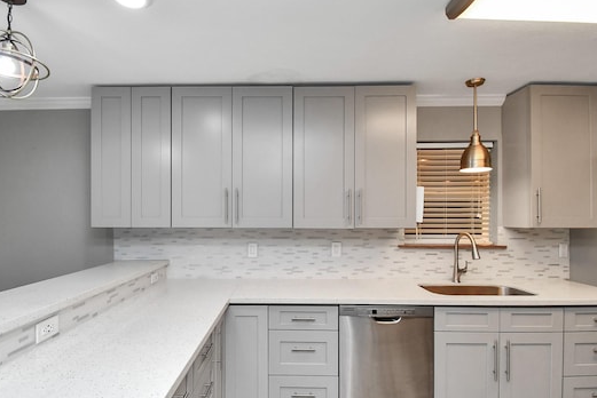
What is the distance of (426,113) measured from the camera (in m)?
2.85

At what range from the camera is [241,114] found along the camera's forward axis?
2.46 meters

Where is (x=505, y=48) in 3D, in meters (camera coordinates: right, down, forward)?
(1.16, -0.84, 2.06)

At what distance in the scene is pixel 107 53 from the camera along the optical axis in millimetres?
1972

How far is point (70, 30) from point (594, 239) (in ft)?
12.6

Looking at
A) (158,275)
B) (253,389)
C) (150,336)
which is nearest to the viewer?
(150,336)

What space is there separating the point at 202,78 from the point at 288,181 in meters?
0.92

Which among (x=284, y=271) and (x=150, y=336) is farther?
(x=284, y=271)

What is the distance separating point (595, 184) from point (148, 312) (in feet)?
10.0

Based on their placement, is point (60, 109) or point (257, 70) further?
point (60, 109)

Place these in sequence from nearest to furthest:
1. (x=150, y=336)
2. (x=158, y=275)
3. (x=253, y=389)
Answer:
(x=150, y=336) < (x=253, y=389) < (x=158, y=275)

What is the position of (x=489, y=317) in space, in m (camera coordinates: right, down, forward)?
(1.18, 0.74, 2.20)

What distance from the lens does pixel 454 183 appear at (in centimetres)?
293

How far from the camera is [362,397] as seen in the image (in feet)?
7.07

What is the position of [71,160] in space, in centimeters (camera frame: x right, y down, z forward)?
(-184, -31, 271)

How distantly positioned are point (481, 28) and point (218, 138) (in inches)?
65.8

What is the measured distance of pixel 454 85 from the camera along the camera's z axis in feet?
8.48

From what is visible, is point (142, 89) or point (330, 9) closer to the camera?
point (330, 9)

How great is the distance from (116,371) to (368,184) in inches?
74.3

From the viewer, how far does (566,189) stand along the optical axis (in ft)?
8.38

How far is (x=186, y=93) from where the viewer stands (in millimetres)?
2448

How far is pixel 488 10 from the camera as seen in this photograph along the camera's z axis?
158 cm

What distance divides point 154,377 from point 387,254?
6.95 ft
